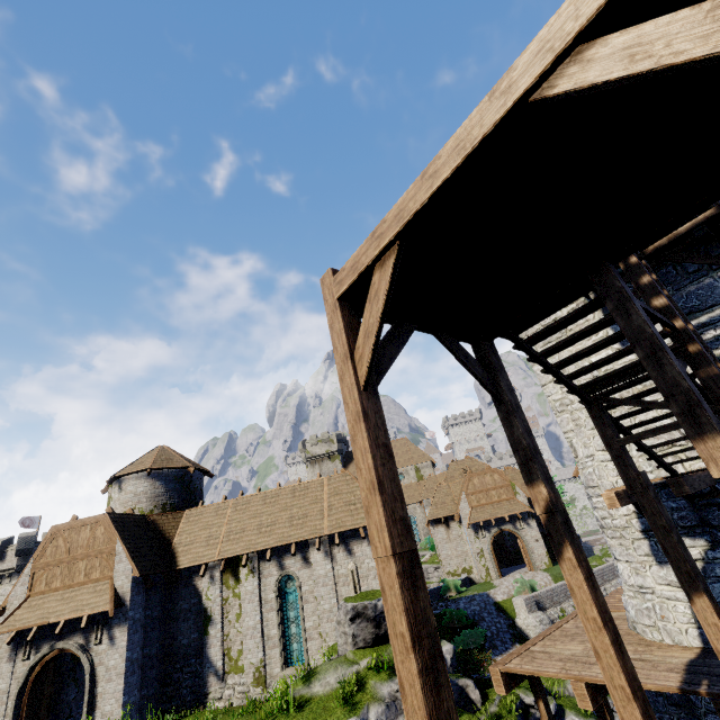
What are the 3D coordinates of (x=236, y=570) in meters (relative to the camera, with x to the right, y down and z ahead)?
(-6.52, 11.16, 19.05)

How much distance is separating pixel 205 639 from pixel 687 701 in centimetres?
1887

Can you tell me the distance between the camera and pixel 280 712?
39.7 ft

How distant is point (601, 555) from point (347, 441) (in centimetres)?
4370

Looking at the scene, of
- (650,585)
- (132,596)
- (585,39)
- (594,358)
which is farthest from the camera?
(132,596)

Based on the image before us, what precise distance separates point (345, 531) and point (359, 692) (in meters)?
7.23

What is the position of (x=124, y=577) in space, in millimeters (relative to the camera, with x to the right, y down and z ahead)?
(-11058, 10214, 16891)

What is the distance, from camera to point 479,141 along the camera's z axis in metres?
2.87

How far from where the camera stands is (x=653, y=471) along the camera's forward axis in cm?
948

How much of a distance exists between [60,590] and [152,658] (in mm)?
5463

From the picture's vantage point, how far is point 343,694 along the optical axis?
1222 cm

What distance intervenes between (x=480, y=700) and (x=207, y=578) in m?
13.7

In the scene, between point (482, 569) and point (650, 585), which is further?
point (482, 569)

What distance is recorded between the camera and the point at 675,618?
332 inches

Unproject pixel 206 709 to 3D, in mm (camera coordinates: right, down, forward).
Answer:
(-6705, 15252, 15719)

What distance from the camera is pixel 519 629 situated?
894 inches

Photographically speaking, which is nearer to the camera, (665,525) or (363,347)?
(363,347)

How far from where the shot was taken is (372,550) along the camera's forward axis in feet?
10.7

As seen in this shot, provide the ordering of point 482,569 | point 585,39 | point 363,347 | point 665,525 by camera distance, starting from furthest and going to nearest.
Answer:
1. point 482,569
2. point 665,525
3. point 363,347
4. point 585,39

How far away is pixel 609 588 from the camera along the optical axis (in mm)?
26422

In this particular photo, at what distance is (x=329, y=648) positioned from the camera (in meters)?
15.9

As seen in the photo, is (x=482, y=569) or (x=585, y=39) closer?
(x=585, y=39)

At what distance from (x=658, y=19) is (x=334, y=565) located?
819 inches
